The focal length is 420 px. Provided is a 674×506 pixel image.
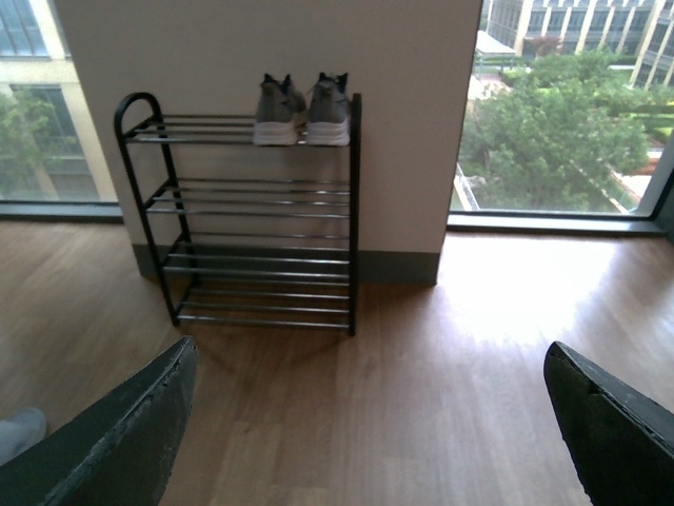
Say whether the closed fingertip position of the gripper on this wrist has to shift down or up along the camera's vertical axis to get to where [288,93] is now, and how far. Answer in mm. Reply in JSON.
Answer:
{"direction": "up", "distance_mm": 345}

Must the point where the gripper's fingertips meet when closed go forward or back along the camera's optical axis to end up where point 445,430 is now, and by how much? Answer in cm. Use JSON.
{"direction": "forward", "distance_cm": 74.5}

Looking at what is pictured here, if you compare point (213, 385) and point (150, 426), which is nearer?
point (150, 426)

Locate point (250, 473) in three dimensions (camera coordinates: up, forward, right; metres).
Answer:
(-0.405, 0.782, -0.164)

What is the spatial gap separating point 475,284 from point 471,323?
180 mm

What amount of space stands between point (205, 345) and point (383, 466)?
510 millimetres

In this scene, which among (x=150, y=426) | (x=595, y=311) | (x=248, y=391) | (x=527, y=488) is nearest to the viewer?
(x=150, y=426)

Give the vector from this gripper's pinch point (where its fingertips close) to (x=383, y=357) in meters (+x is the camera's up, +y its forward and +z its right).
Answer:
(-0.215, 0.899, 0.103)

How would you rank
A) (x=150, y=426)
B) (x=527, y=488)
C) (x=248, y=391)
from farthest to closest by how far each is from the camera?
(x=248, y=391) > (x=527, y=488) > (x=150, y=426)

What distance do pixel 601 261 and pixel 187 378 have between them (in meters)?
1.532

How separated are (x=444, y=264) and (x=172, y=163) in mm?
853

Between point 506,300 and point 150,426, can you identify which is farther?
point 506,300

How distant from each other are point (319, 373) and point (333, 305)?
243mm

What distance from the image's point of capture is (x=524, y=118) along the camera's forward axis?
4.609ft

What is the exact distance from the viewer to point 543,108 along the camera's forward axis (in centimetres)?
138.2

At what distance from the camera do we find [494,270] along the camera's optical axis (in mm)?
1303

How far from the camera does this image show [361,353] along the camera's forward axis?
1.012 meters

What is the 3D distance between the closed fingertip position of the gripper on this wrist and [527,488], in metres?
0.831

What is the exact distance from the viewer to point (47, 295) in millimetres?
1201

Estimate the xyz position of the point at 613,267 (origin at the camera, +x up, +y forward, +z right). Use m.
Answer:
(-0.029, 1.319, 0.876)

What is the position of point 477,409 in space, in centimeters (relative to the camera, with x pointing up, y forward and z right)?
(-32.1, 88.4, 29.7)

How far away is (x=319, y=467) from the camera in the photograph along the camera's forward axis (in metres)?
0.788

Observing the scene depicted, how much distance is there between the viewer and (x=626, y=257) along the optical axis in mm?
1362

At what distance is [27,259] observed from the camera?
1.363 m

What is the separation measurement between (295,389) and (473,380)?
40.2cm

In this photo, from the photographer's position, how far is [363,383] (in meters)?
0.943

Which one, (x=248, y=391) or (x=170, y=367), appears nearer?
(x=170, y=367)
